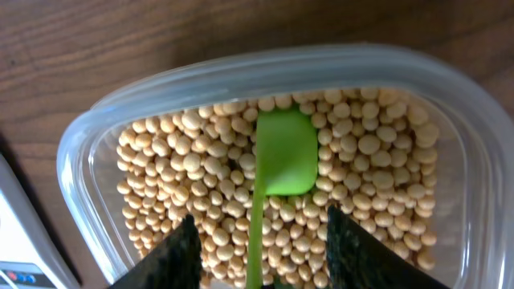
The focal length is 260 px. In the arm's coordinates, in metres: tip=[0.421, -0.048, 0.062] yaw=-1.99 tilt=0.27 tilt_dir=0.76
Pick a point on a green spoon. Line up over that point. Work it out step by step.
Green spoon: pixel (286, 161)
Going straight down, the gripper lands at: (267, 203)
Offset right in the image: about 0.008 m
Offset up in the image: about 0.023 m
Image right, in the arm's axes = (cos(yaw), sin(yaw)) = (cos(-1.99), sin(-1.99)) = (-0.407, -0.913)
Image up, in the arm's axes = (-sin(yaw), cos(yaw)) = (0.913, -0.407)
Move = offset right * image right + offset up * image up = 0.008 * (-0.407, -0.913) + 0.023 * (0.913, -0.407) = (0.018, -0.017) m
New position = tip + move = (0.421, -0.048) + (0.018, -0.017) = (0.439, -0.065) m
Distance to move = sqrt(0.018^2 + (-0.017)^2) = 0.025 m
Lined up before the move (within 0.02 m)? 0.025 >= 0.02, so no
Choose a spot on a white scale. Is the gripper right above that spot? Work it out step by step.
White scale: pixel (34, 269)
Going straight down, the gripper lands at: (267, 203)
Offset right in the image: about -0.231 m
Offset up in the image: about -0.129 m
Image right, in the arm's axes = (cos(yaw), sin(yaw)) = (cos(-1.99), sin(-1.99)) = (-0.407, -0.913)
Image up, in the arm's axes = (-sin(yaw), cos(yaw)) = (0.913, -0.407)
Move = offset right * image right + offset up * image up = -0.231 * (-0.407, -0.913) + (-0.129) * (0.913, -0.407) = (-0.024, 0.263) m
New position = tip + move = (0.421, -0.048) + (-0.024, 0.263) = (0.397, 0.215) m
Distance to move = sqrt((-0.024)^2 + 0.263^2) = 0.264 m
Lined up (within 0.02 m)? 0.264 >= 0.02, so no
